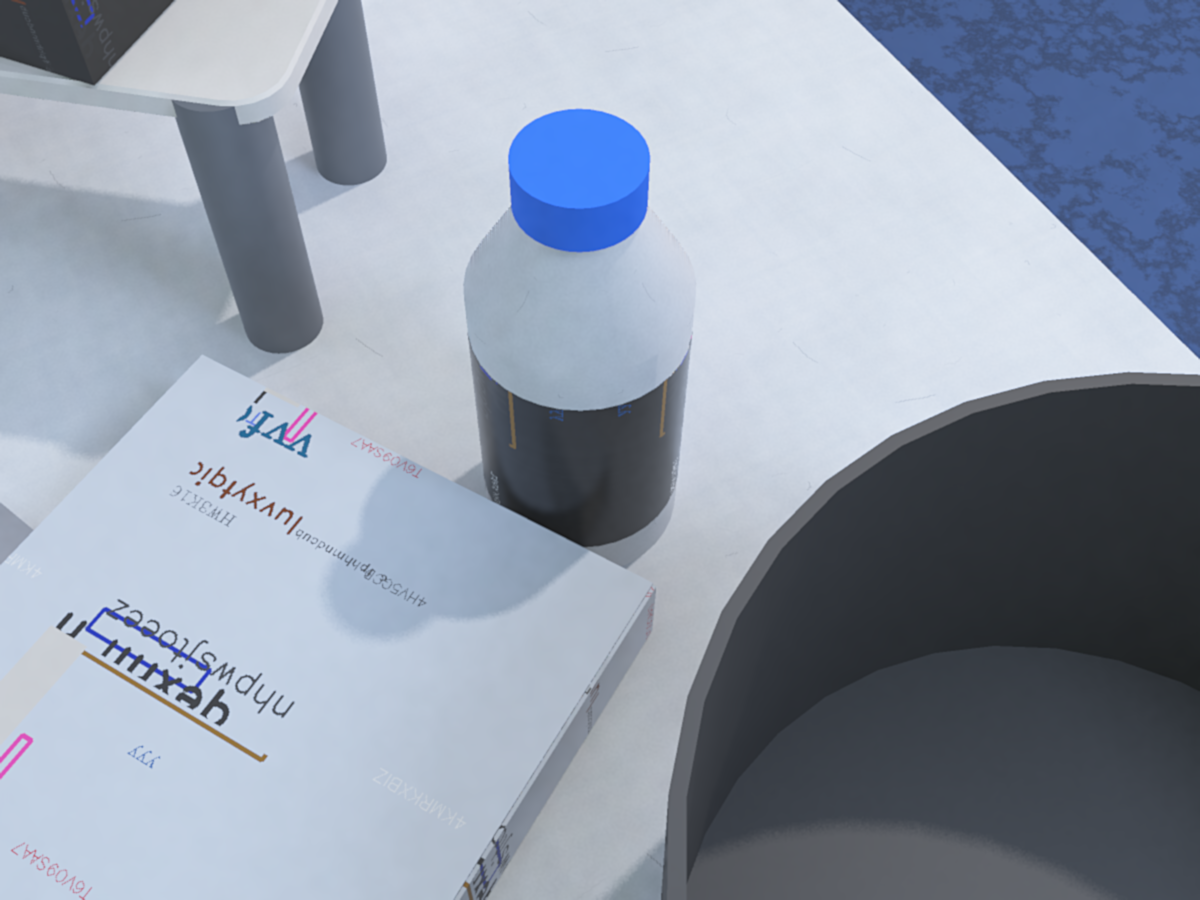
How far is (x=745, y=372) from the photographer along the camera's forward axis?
0.413m

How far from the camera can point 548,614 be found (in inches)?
13.16

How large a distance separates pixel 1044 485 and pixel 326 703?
174mm

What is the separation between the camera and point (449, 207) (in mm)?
452

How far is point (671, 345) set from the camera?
0.304m

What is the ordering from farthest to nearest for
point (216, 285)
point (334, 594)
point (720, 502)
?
point (216, 285)
point (720, 502)
point (334, 594)

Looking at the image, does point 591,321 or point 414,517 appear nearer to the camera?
point 591,321

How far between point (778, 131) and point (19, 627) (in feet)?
0.977

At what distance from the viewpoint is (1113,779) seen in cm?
33.4

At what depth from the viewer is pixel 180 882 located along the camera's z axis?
0.296m

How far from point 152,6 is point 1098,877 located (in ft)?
1.063

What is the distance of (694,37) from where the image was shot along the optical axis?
0.503 metres

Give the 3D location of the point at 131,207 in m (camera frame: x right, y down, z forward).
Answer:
(-0.158, -0.082, 0.450)

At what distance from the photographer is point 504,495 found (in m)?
0.354

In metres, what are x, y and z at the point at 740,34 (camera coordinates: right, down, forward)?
(0.053, -0.157, 0.505)

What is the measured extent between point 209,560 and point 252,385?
0.057 metres

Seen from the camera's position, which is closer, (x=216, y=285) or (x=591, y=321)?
(x=591, y=321)

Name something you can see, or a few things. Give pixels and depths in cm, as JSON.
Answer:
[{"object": "bottle", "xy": [581, 338], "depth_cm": 29.3}]
